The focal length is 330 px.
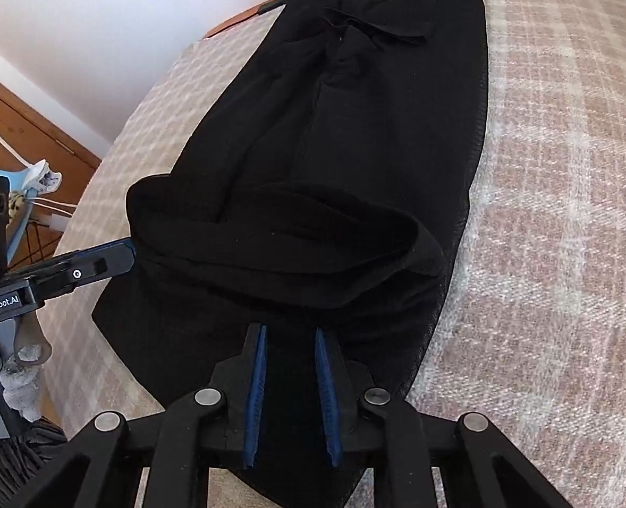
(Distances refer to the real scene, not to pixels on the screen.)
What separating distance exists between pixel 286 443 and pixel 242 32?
1.594 feet

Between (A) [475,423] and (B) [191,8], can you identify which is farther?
(B) [191,8]

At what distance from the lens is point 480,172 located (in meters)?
0.13

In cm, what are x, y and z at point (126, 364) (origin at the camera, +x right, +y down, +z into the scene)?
(-12.1, 7.3, 18.0)

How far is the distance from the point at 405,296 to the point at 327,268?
3.5 cm

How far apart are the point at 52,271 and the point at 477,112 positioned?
195mm

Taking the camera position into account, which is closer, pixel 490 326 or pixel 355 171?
pixel 490 326

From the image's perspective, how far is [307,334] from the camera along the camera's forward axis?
129 mm

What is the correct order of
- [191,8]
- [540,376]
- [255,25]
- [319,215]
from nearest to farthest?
[540,376], [319,215], [255,25], [191,8]

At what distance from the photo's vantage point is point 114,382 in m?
0.19

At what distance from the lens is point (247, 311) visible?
146 millimetres

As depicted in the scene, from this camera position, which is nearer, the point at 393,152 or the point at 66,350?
the point at 393,152

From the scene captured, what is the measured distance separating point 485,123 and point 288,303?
0.423 feet

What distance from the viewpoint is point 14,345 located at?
0.08 metres

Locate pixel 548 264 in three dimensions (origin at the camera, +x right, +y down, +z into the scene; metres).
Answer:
(0.090, 0.004, 0.101)

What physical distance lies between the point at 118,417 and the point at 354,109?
0.574 feet

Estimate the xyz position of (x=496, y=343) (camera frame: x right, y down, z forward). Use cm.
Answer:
(6.6, 3.2, 10.1)

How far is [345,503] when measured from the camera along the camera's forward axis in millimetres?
96

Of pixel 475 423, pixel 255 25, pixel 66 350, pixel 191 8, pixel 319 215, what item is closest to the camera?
pixel 475 423

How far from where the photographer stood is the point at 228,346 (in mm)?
150

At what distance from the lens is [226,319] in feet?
0.50

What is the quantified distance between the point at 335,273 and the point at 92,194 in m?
0.44

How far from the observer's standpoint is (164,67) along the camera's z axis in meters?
0.73
